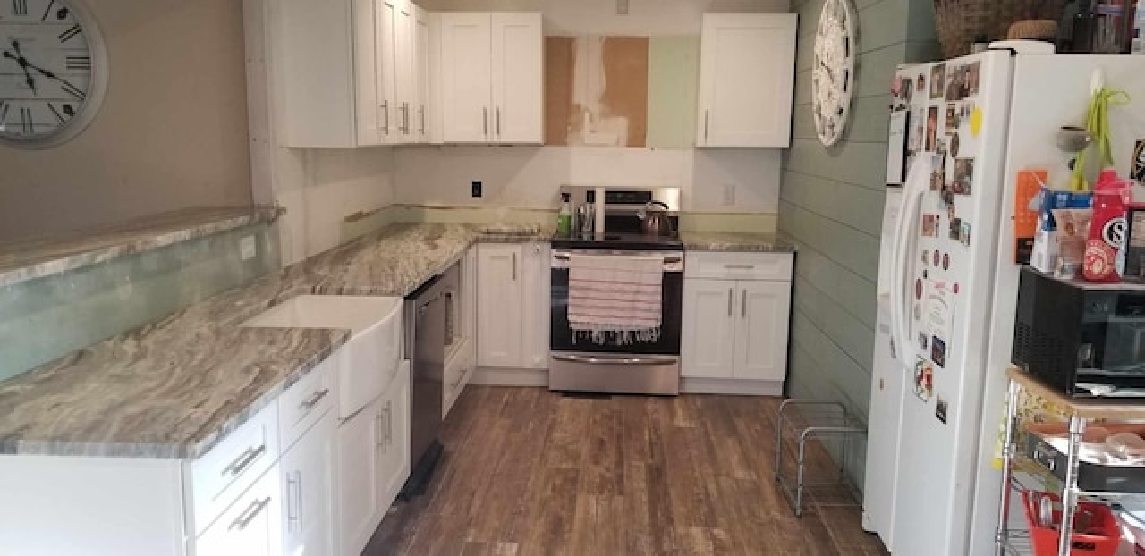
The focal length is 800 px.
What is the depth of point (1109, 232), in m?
1.90
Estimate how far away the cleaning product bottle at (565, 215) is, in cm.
487.1
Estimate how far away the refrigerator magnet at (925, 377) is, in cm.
245.5
